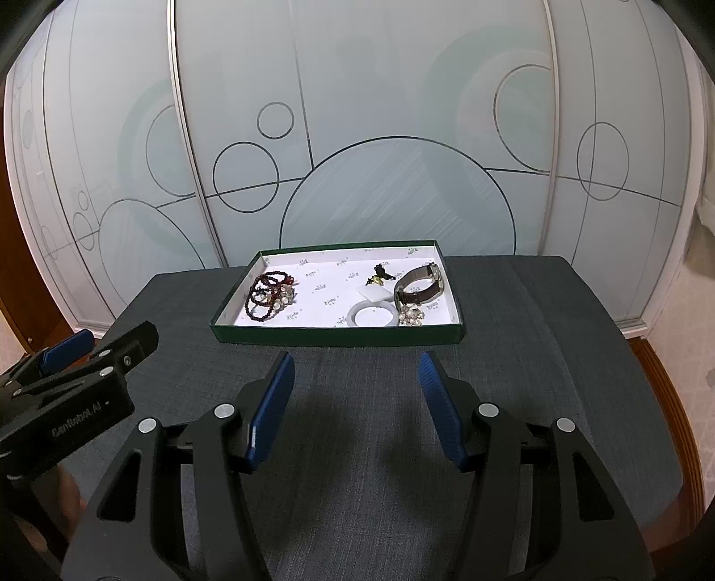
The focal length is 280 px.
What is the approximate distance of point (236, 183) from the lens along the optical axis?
485mm

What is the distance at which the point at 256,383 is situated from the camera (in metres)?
0.089

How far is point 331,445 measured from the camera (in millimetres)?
242

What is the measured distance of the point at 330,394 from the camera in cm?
29.2

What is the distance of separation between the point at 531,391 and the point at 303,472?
0.261 meters

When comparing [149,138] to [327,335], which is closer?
[327,335]

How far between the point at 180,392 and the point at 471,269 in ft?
1.620

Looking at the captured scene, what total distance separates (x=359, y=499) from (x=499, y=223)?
52.0 centimetres

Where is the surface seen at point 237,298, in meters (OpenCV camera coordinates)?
(-0.197, 0.016, 0.417)

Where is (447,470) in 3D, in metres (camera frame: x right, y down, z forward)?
(0.082, 0.169, 0.207)

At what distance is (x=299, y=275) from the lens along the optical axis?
1.594 feet

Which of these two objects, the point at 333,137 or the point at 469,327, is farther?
the point at 333,137

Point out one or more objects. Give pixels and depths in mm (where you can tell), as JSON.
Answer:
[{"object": "pale bangle", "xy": [371, 314]}, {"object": "green tray", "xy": [340, 336], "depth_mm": 330}, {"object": "brown-strapped watch", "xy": [420, 286]}, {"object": "dark counter", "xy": [536, 358], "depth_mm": 290}, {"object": "tiny dark trinket", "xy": [380, 275], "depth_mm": 452}]

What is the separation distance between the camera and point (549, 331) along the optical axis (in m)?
0.319

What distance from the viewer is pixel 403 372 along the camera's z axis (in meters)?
0.306

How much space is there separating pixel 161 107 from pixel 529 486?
2.765 feet

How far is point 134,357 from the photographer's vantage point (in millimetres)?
109
